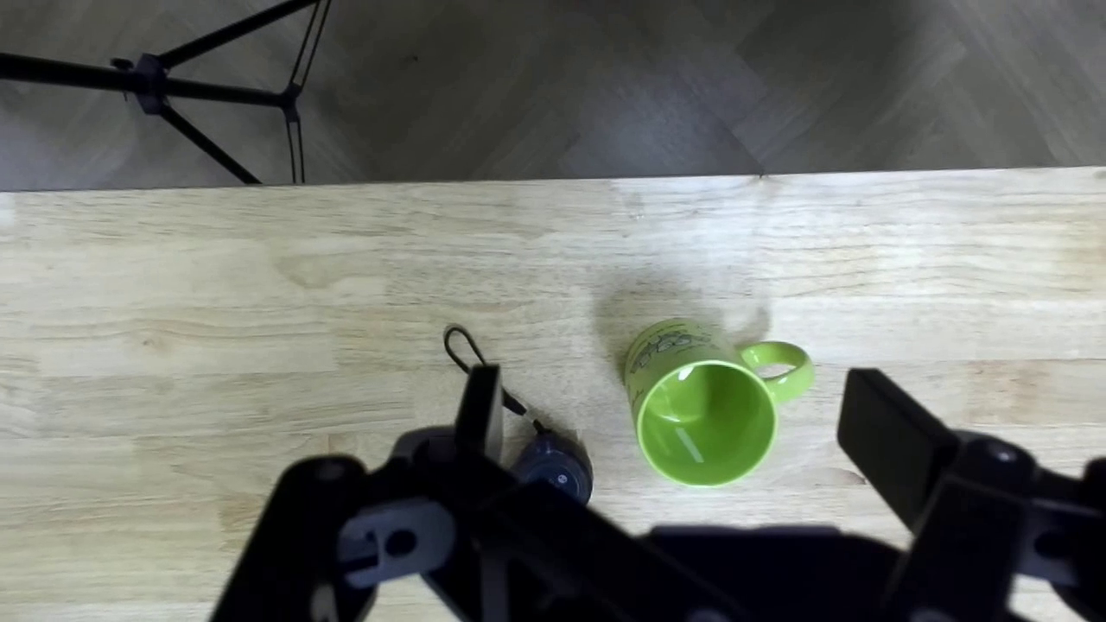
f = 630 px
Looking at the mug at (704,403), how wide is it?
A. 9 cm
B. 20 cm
A.
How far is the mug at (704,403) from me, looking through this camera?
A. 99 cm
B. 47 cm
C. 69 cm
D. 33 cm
B.
